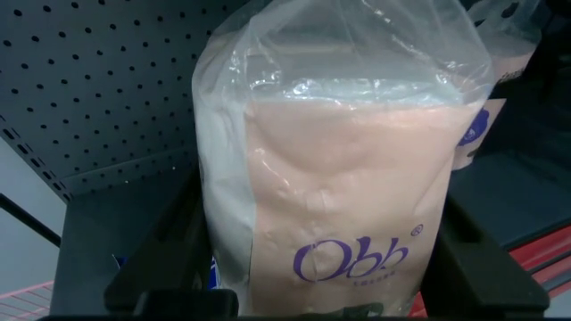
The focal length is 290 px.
* **closer one (the surface at <136, 19>, the surface at <146, 201>):** surface at <136, 19>
* **the surface at <126, 46> z-depth (cm):** 35
* **distance from the surface at <467, 152> to the surface at <179, 52> (cm):** 43
* **the surface at <122, 37> depth (cm):** 34
* **farther from camera (the surface at <205, 16> vs the surface at <467, 152>):** surface at <467, 152>
* **the surface at <179, 52> camera distance (cm):** 37
* **distance between the surface at <205, 16> and the surface at <146, 201> (cm):** 27
